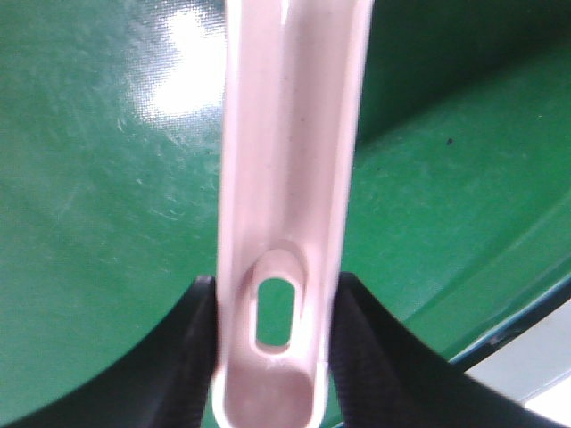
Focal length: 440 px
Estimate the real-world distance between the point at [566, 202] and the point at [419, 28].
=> Just about 0.102 meters.
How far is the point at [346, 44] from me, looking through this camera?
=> Somewhere near 0.109 meters.
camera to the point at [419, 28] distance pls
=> Somewhere near 0.157 meters.
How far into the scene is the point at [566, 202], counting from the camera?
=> Its depth is about 0.189 meters.
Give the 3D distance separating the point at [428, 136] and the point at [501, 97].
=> ~0.029 meters
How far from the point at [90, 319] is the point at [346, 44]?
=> Around 0.236 meters, point to point.
